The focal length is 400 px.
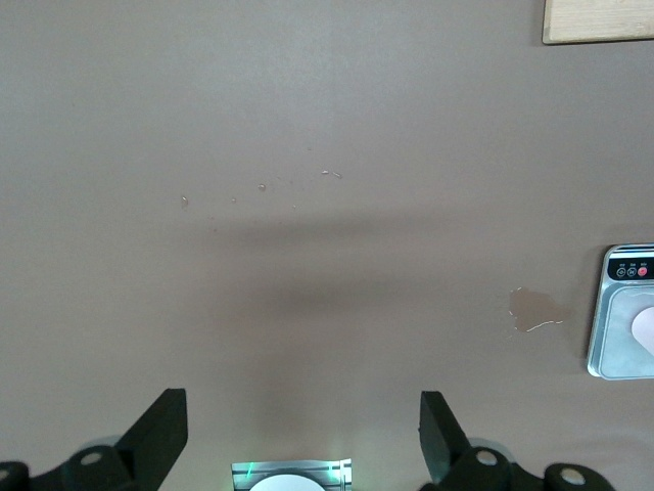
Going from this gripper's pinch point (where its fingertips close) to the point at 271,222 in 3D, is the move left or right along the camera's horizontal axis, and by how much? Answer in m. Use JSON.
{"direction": "left", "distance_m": 0.067}

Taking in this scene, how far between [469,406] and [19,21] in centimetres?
78.0

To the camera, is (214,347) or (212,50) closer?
(212,50)

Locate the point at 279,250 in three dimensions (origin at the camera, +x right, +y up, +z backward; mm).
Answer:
(-68, 0, -536)

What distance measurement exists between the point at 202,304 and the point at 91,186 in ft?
0.687

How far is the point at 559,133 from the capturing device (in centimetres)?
49.8

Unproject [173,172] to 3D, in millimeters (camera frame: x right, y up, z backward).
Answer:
(-200, 99, -502)

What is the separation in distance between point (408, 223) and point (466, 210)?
79 mm

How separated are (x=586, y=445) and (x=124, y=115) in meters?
0.845

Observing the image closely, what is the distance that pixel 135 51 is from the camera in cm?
46.0

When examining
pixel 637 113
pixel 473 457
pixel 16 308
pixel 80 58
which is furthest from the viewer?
pixel 16 308

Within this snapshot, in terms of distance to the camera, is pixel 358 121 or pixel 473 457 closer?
pixel 473 457

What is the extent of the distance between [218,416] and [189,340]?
13.8 cm

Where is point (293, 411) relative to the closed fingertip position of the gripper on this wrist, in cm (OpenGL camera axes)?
(-4.6, -18.8, -44.9)

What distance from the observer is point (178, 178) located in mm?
505

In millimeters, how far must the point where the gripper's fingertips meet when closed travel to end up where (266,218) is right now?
380

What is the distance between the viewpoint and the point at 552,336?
0.583 m

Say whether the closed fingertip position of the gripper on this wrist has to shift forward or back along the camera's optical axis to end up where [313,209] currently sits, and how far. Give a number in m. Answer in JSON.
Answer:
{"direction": "forward", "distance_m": 0.356}

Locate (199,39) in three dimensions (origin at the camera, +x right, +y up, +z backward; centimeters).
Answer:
(-15.2, 24.5, -45.7)

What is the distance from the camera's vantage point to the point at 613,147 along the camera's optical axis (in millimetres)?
505

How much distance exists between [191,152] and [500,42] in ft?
1.301

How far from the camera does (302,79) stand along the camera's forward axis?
1.551ft

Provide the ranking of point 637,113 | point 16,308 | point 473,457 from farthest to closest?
point 16,308 → point 637,113 → point 473,457

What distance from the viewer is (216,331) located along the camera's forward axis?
1.868ft

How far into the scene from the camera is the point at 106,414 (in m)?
0.607

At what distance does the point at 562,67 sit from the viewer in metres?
0.475

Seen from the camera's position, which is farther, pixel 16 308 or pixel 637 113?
pixel 16 308
